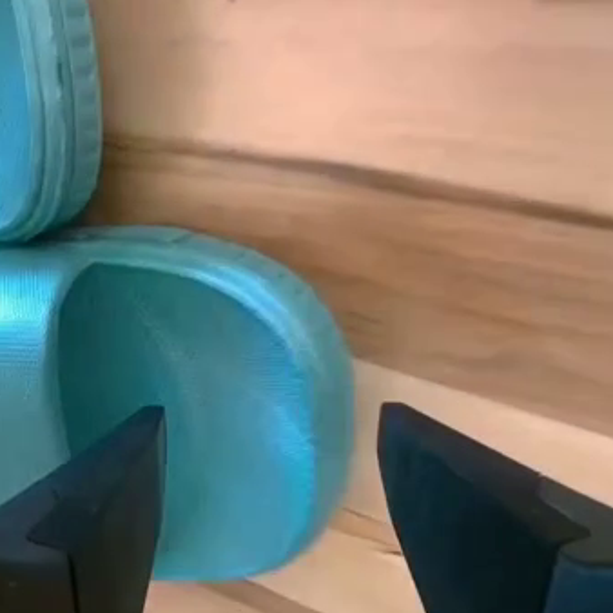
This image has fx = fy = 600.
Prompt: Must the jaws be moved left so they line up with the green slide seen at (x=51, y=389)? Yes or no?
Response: Yes

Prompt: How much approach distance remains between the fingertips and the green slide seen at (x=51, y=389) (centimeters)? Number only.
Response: 1.3

